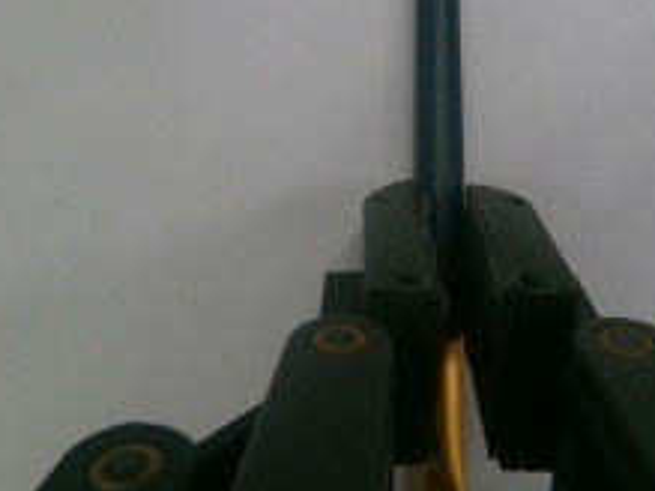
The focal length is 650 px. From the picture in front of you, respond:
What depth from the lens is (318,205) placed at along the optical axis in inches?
4.34

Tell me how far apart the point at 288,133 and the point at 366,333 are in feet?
0.163

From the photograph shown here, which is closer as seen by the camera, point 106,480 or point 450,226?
point 106,480

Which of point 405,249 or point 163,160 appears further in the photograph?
point 163,160

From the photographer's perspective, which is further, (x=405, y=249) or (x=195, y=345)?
(x=195, y=345)

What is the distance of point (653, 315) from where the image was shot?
0.110 m

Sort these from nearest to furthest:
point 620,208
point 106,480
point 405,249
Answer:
point 106,480
point 405,249
point 620,208

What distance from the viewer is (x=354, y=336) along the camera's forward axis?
2.79 inches

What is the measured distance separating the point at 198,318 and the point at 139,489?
2.13 inches

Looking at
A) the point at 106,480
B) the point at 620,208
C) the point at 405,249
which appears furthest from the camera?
the point at 620,208

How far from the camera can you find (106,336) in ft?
0.363

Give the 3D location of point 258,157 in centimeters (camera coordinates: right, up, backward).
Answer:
(-1.1, 1.5, -11.0)

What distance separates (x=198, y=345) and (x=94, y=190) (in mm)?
31

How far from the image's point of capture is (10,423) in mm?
111

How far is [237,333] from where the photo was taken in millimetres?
110

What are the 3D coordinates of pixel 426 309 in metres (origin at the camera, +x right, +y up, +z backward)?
(0.011, -0.007, -0.074)

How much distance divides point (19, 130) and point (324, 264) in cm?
5.5

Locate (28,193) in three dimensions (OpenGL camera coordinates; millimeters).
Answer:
(-49, 9, -111)

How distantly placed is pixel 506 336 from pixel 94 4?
87 mm

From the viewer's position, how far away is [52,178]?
0.363ft

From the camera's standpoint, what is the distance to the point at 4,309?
11.1cm

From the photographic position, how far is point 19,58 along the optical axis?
11.1 centimetres

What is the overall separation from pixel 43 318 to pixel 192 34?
0.053 m
